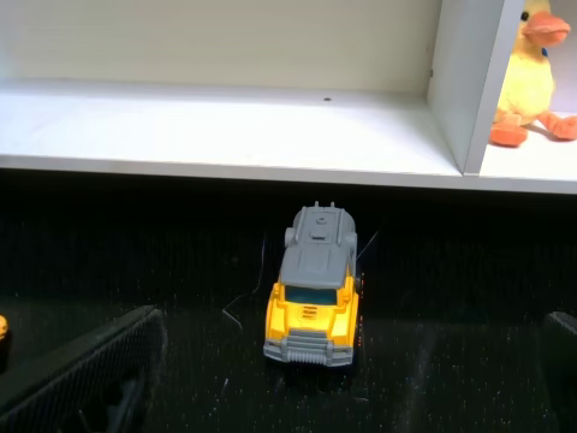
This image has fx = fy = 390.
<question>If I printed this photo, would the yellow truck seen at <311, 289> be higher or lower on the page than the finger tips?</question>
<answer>Higher</answer>
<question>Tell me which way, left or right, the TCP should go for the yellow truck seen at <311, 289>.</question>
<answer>Left</answer>
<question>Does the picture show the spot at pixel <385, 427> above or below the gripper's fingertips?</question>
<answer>Below</answer>
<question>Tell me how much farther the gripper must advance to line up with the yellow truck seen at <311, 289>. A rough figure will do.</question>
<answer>About 127 millimetres</answer>
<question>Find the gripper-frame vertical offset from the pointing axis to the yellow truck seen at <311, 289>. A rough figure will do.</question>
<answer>Down by 74 millimetres</answer>
